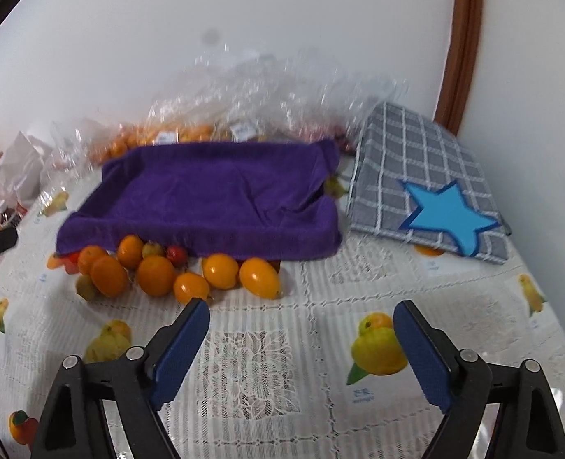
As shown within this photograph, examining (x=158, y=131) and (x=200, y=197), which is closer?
(x=200, y=197)

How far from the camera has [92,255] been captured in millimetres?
220

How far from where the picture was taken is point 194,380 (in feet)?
0.547

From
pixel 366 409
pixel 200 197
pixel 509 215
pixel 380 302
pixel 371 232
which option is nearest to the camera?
pixel 366 409

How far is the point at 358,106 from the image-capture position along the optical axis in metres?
0.356

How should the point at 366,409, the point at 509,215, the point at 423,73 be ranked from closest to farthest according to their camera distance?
the point at 366,409 < the point at 509,215 < the point at 423,73

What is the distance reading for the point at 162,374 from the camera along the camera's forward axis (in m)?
0.064

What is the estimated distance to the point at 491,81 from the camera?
1.124 feet

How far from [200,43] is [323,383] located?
1.998ft

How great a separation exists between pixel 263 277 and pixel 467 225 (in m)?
0.270

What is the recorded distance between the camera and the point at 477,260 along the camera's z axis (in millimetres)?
258

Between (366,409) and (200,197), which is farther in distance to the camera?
(200,197)

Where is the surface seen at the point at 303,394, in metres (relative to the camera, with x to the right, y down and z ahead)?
(0.014, 0.124, 0.162)

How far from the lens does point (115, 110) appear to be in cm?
47.5

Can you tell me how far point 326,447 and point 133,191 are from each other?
404 mm

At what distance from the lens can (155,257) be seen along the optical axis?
225mm

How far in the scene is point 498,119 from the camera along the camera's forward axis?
360 millimetres

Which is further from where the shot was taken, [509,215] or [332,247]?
[509,215]

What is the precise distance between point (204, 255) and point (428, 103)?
2.077ft

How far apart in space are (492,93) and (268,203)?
1.803ft

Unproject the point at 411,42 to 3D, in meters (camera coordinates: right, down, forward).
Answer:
(0.290, -0.441, 0.415)

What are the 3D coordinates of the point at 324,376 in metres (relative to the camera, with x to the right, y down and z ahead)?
(0.031, 0.115, 0.172)

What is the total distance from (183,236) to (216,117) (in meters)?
0.310
